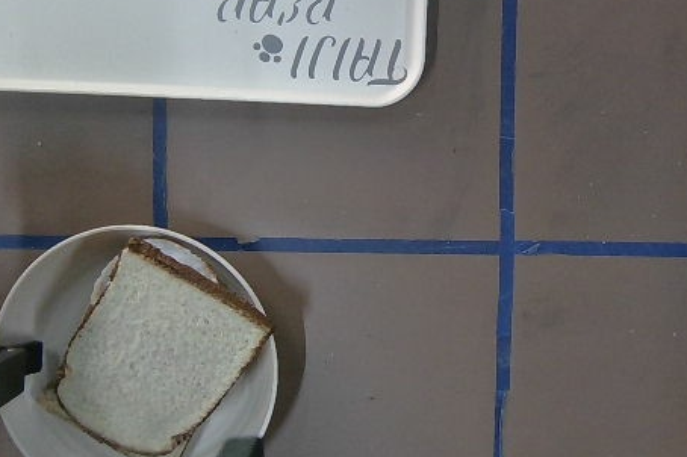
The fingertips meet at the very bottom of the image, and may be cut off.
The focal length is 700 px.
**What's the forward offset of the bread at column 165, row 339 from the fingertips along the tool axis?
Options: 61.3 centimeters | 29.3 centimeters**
29.3 centimeters

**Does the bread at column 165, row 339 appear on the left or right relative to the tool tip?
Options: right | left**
left

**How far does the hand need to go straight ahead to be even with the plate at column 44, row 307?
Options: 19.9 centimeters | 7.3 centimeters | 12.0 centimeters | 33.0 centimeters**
33.0 centimeters

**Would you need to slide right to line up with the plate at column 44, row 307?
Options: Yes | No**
No

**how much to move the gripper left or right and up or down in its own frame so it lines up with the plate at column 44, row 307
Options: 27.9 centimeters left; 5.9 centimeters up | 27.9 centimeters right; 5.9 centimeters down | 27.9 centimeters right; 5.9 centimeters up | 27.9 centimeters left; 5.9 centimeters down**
27.9 centimeters left; 5.9 centimeters down

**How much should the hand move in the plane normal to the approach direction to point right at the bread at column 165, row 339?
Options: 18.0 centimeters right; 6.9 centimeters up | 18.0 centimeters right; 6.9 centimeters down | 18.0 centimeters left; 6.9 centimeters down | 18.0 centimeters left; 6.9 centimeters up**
18.0 centimeters left; 6.9 centimeters down

